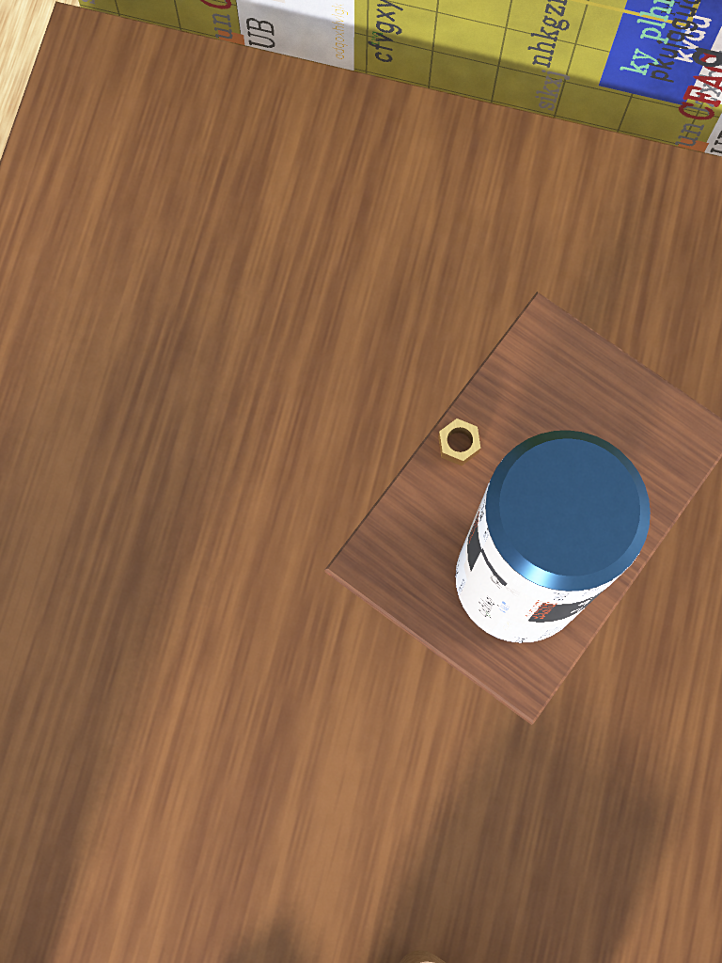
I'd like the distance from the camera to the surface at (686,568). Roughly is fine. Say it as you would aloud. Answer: thirty-three inches
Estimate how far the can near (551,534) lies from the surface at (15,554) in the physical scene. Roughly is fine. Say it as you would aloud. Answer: nineteen inches
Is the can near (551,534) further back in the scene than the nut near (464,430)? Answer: no
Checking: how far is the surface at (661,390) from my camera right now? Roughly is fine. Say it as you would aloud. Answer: twenty-three inches
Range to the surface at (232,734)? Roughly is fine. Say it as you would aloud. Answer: thirty-two inches
